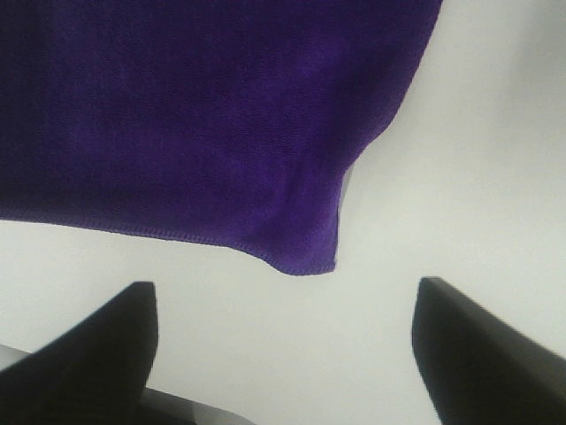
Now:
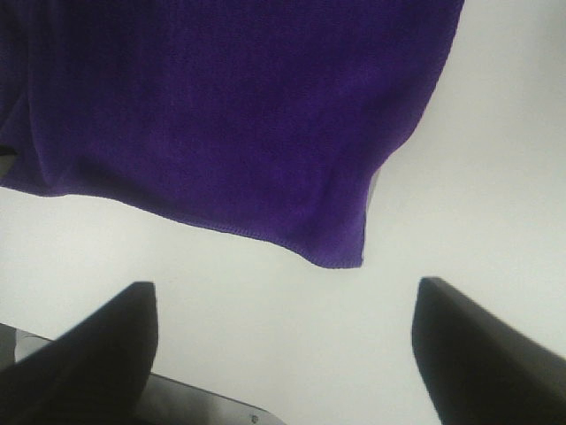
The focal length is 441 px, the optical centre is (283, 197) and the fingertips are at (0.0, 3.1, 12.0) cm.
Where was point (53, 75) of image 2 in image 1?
out of view
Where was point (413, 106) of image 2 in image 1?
[392, 89]
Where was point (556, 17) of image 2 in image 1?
out of view
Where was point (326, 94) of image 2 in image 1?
[287, 73]
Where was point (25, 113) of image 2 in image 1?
out of view
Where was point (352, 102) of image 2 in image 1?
[319, 83]
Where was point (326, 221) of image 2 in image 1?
[292, 224]
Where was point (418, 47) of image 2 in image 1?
[398, 14]
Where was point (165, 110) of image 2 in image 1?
[94, 94]
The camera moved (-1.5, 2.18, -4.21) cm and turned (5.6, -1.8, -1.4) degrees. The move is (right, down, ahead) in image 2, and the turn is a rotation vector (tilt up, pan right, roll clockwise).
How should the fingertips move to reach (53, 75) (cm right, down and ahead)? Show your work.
Same point in image 1: out of view, so can't triangulate
Estimated depth ≈ 29.0 cm
Right of the camera ≈ -14.9 cm
Down from the camera ≈ -7.9 cm
From the fingertips = (right, down, depth) − fingertips = (-14.9, -7.9, 29.0) − (0.0, 3.1, 12.0) = (-14.9, -11.0, 17.0) cm
Would the fingertips close on that exact spot? no
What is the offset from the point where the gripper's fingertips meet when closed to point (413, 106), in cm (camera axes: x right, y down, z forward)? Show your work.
Same point in image 1: (392, 89)
Lens distortion: small
Corrected for the turn = (392, 89) rotated by (-5.6, 1.8, 1.4) degrees = (407, 136)
Disparity in y = 136 − 106 = 30 px
Pixels from centre = 136 − 197 = -61 px
Depth = (focal length × move down − pixels from centre × move ahead) / disparity = (441 × 2.18 − (-61) × (-4.21)) / 30 = (961.38 − 256.81) / 30 = 704.57 / 30 = 23.5 cm
Right of the camera = (x − centre x) × depth / focal length = (413 − 283) × 23.5 / 441 = 6.9 cm
Down from the camera = (y − centre y) × depth / focal length = (106 − 197) × 23.5 / 441 = -4.8 cm
From the fingertips = (right, down, depth) − fingertips = (6.9, -4.8, 23.5) − (0.0, 3.1, 12.0) = (6.9, -7.9, 11.5) cm
Would the fingertips close on that exact spot? no
